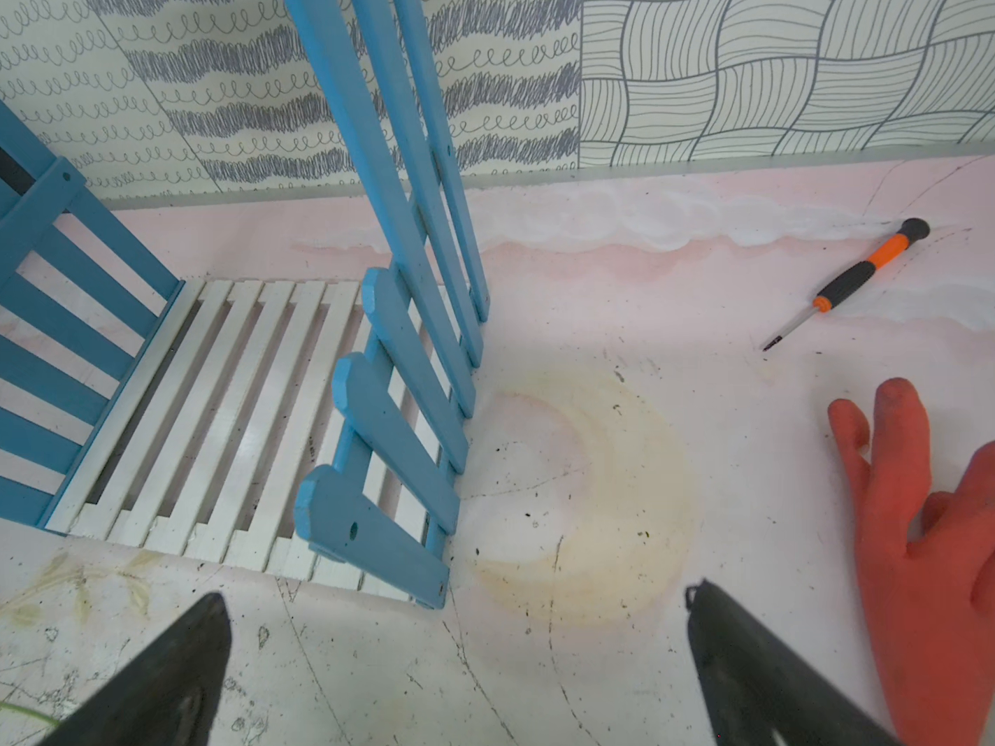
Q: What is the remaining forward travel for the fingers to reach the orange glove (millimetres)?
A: 80 mm
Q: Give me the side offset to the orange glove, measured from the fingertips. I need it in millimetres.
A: Right 218 mm
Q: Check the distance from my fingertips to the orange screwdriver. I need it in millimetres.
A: 348 mm
